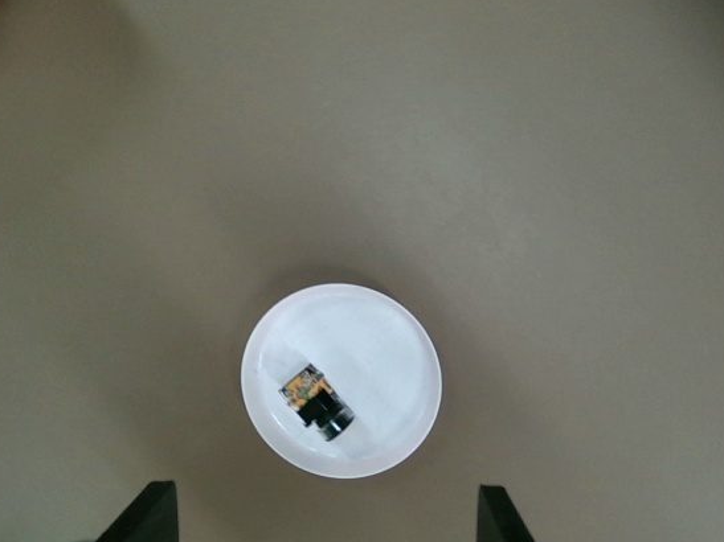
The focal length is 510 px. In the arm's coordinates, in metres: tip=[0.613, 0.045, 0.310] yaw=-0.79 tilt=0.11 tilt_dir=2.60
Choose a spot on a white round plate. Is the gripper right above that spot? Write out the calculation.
White round plate: pixel (360, 339)
Going straight down, the gripper lands at: (388, 328)
Offset right in the picture ≈ -0.025 m
Offset up in the picture ≈ -0.011 m
Picture right, in the arm's axes = (cos(yaw), sin(yaw)) = (cos(-0.79), sin(-0.79)) = (0.704, -0.710)
Picture up, in the arm's axes = (-sin(yaw), cos(yaw)) = (0.710, 0.704)
Move = offset right × picture right + offset up × picture up = -0.025 × (0.704, -0.710) + (-0.011) × (0.710, 0.704) = (-0.025, 0.010) m
New position = tip + move = (0.613, 0.045) + (-0.025, 0.010) = (0.588, 0.055) m
Length of the move = √((-0.025)² + 0.010²) = 0.027 m
Lined up (within 0.02 m)? 0.027 ≥ 0.02, so no
